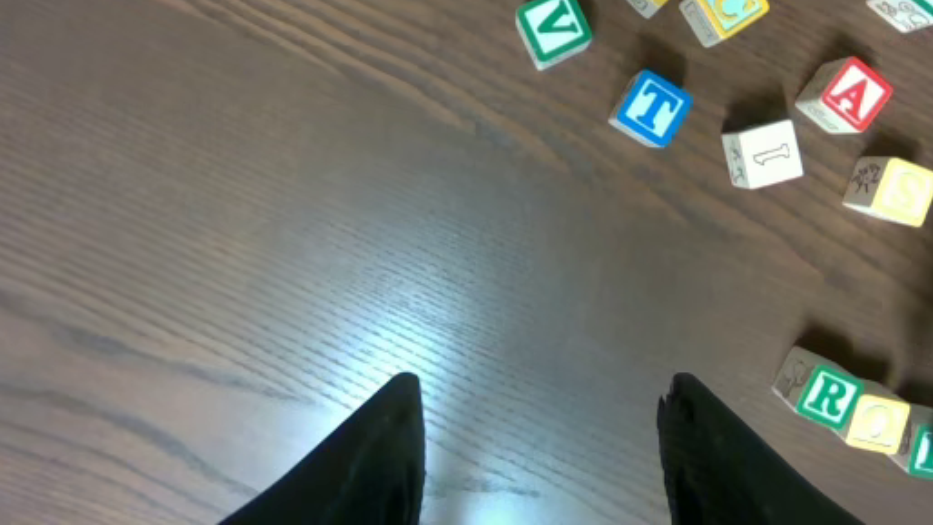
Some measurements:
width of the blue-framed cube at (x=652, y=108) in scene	33 mm.
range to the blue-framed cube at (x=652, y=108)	300 mm.
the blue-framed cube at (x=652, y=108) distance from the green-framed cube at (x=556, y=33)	61 mm.
